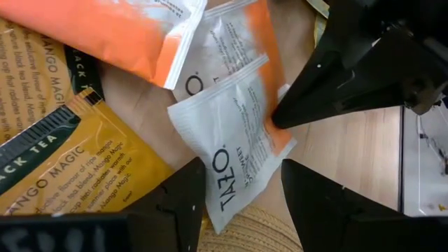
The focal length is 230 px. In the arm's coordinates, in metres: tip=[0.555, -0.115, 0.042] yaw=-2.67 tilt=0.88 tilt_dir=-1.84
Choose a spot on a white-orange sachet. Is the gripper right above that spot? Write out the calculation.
White-orange sachet: pixel (234, 150)
Going straight down, the gripper lands at: (237, 168)
Offset right in the image ≈ -0.003 m
Offset up in the image ≈ 0.009 m
Image right, in the arm's axes = (cos(yaw), sin(yaw)) = (cos(-2.67), sin(-2.67)) = (-0.891, -0.454)
Image up, in the arm's axes = (-sin(yaw), cos(yaw)) = (0.454, -0.891)
Move = offset right × image right + offset up × image up = -0.003 × (-0.891, -0.454) + 0.009 × (0.454, -0.891) = (0.007, -0.007) m
Target = tip + move = (0.555, -0.115) + (0.007, -0.007) = (0.562, -0.122) m
Distance to move = √(0.007² + (-0.007)²) = 0.010 m
Lined up (within 0.02 m)? 0.010 < 0.02, so yes
